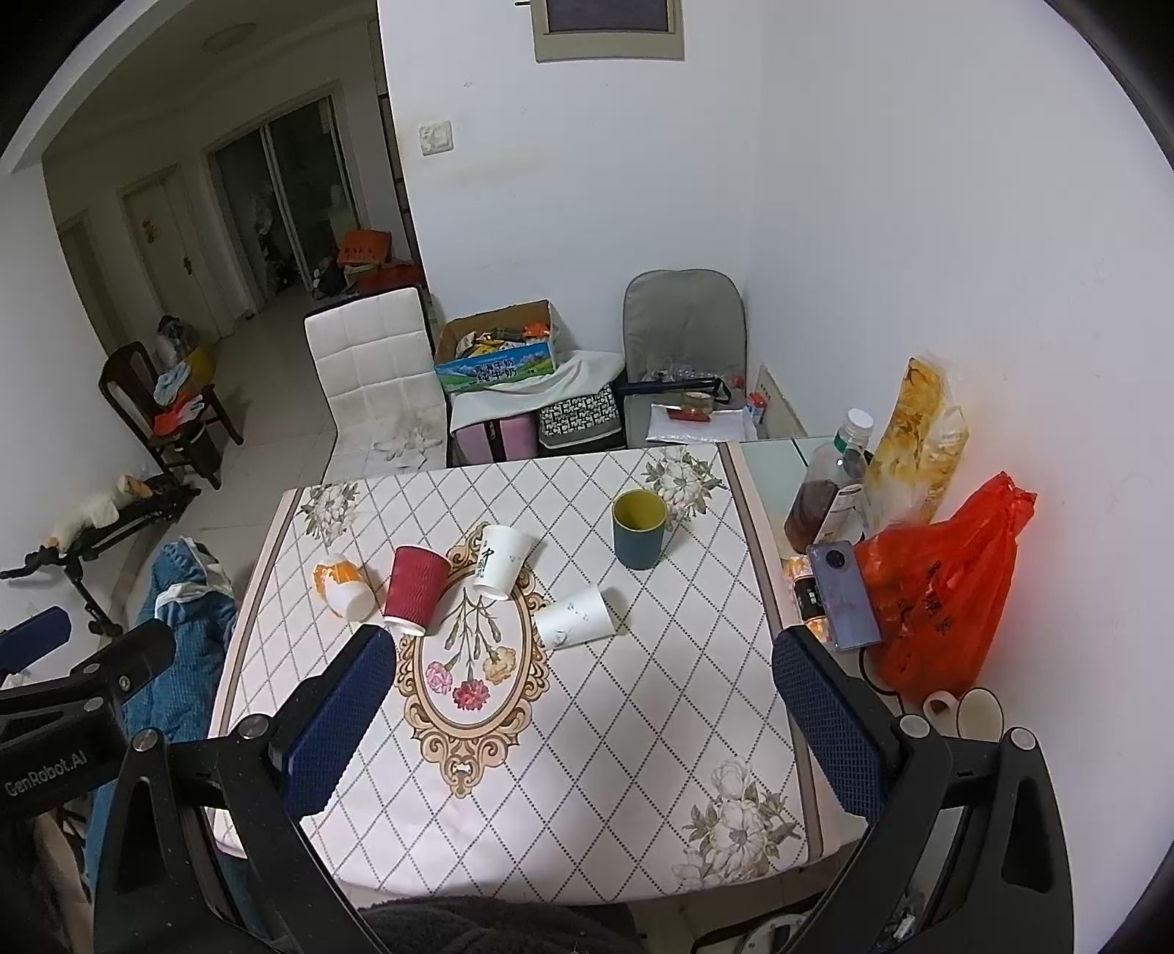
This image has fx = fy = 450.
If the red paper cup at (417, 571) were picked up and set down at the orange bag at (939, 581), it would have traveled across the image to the right.
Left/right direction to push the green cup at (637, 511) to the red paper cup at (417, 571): left.
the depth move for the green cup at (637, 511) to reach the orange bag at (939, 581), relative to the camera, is closer
